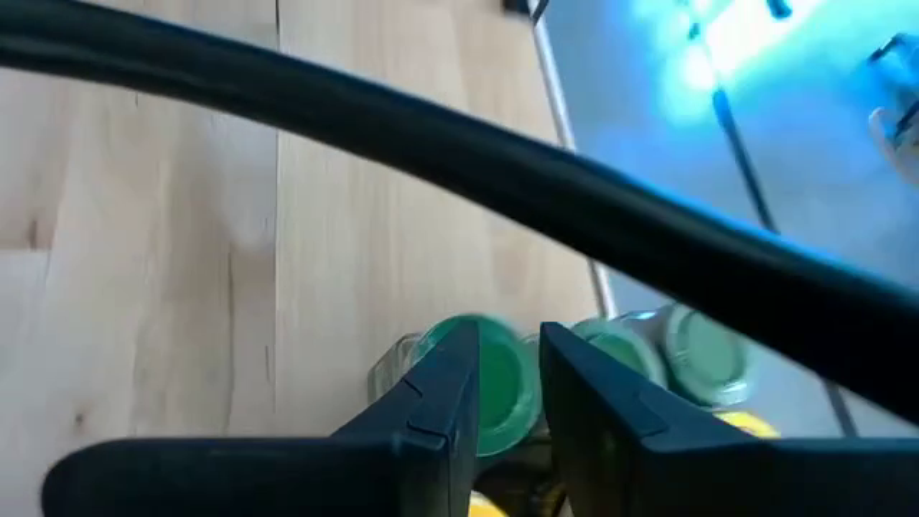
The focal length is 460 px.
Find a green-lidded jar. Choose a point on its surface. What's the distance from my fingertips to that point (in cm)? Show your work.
Where the fingertips would meet: at (511, 339), depth ≈ 10.9 cm
Green-lidded jar: at (608, 335), depth ≈ 17.0 cm
Ahead = object depth − fingertip depth = 17.0 − 10.9 = 6.1 cm
Right of the fingertips ≈ 4.1 cm
Down from the fingertips ≈ 0.9 cm
Total distance = √(ahead² + right² + down²) = √(6.1² + 4.1² + 0.9²) = 7.4 cm
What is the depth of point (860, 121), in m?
2.553
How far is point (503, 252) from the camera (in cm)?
29.6
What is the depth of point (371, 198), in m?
0.279
